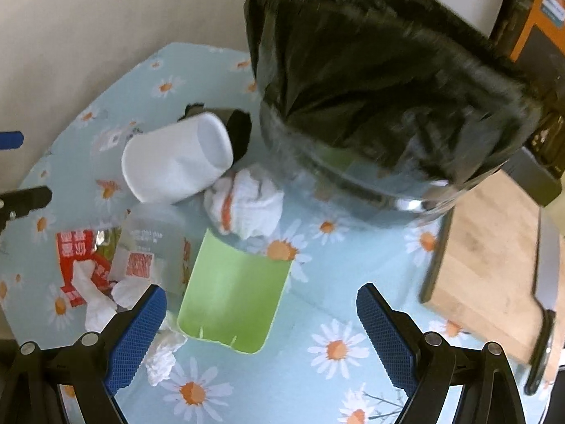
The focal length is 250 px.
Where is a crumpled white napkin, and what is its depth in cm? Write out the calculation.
Position in the image: (247, 200)
Edge pixels: (211, 221), (282, 191)
Size in pixels = √((282 − 211)² + (221 − 191)²) = 77 px
Actual size ≈ 6.6 cm
Depth = focal length × actual size / size in pixels = 250 × 6.6 / 77 = 21.4 cm
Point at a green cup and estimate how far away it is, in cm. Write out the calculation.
Position in the image: (235, 298)
Edge pixels: (189, 280), (276, 311)
Size in pixels = √((276 − 189)² + (311 − 280)²) = 92 px
Actual size ≈ 7.1 cm
Depth = focal length × actual size / size in pixels = 250 × 7.1 / 92 = 19.3 cm
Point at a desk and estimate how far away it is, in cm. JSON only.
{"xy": [300, 417], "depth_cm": 16.5}
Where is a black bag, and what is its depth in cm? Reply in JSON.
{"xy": [374, 81], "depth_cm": 8.0}
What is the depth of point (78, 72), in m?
0.325
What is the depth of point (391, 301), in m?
0.203
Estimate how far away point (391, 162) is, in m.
0.093
